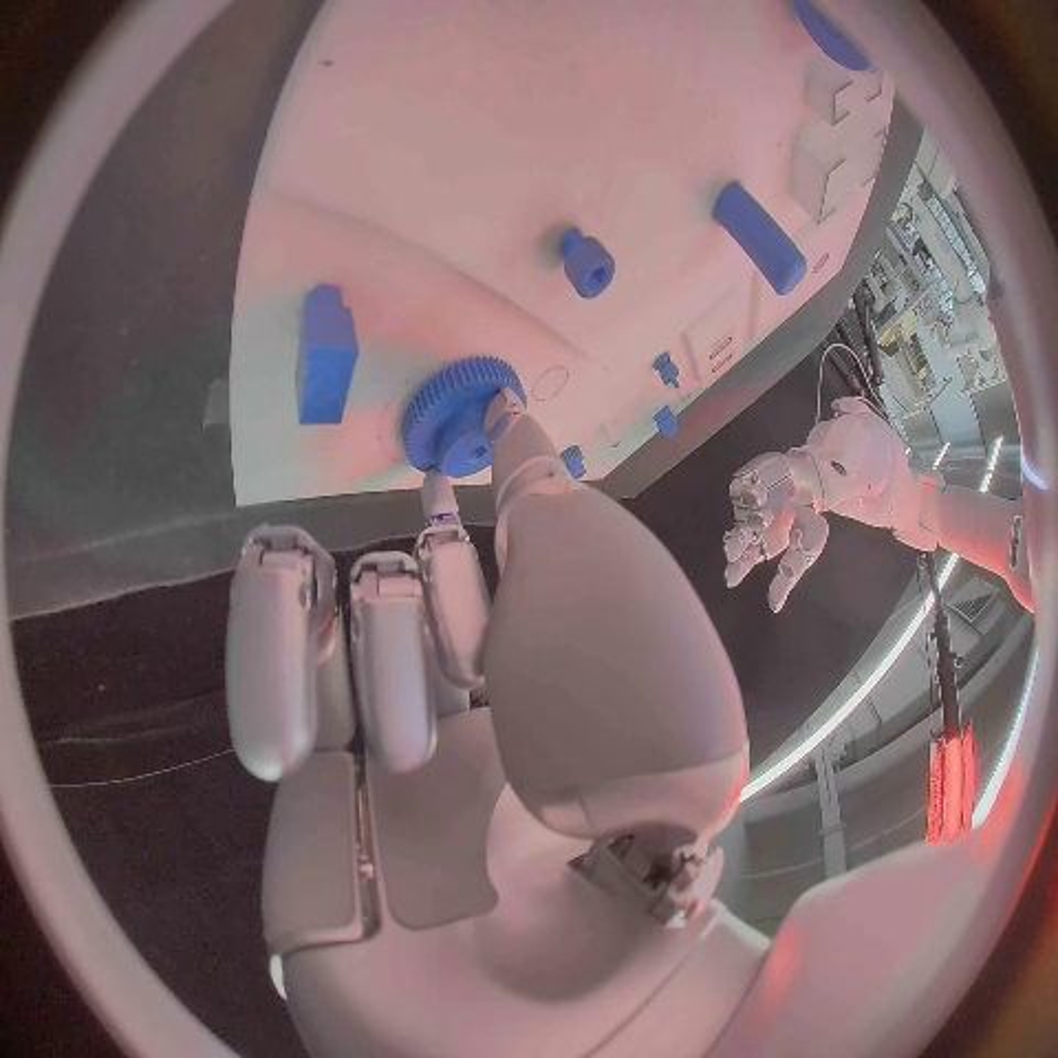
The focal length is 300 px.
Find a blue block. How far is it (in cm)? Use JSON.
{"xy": [327, 351], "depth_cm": 5.3}
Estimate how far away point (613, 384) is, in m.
0.19
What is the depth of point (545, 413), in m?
0.18
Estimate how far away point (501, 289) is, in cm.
8.2
